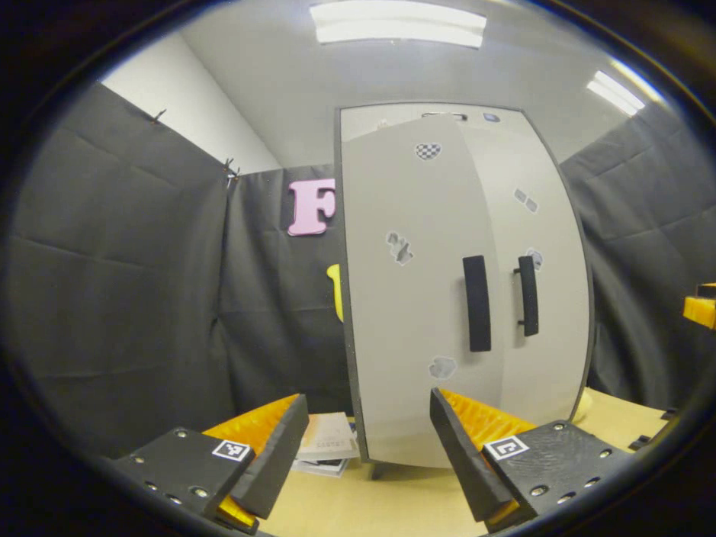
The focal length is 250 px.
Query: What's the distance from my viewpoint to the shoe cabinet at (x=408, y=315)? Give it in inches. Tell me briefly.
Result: Somewhere near 9.4 inches.
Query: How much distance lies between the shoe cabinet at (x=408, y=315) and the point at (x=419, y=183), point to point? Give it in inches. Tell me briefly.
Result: I get 6.4 inches.
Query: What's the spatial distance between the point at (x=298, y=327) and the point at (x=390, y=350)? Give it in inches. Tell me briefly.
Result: I'd say 30.2 inches.
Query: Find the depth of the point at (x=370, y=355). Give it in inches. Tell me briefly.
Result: The depth is 9.8 inches.
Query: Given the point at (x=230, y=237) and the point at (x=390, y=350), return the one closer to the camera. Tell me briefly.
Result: The point at (x=390, y=350) is closer to the camera.
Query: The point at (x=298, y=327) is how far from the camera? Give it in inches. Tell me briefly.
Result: That's 36.9 inches.
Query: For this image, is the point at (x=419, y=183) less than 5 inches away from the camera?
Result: nope
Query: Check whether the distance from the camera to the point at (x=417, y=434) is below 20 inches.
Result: yep
